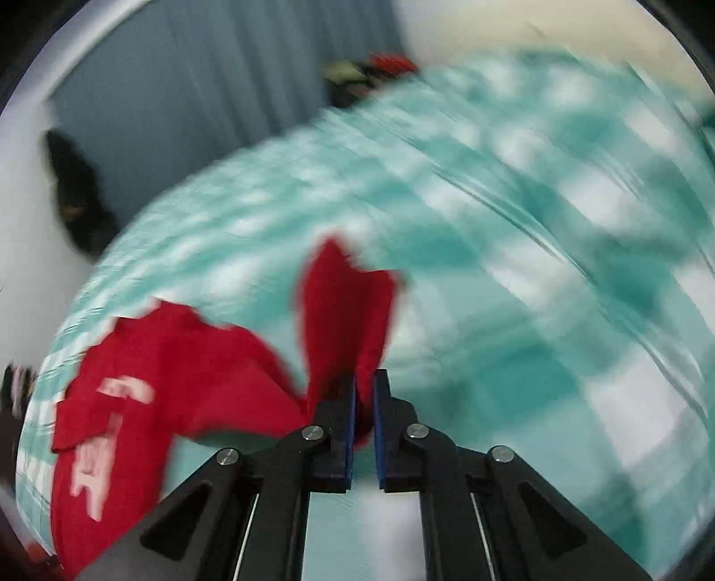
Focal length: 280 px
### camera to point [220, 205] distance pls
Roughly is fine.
Roughly 24 inches.

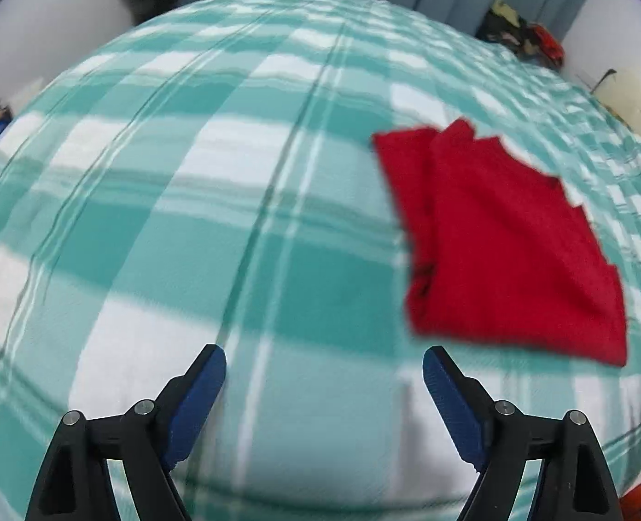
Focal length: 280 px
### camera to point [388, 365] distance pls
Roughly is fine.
Roughly 5 inches.

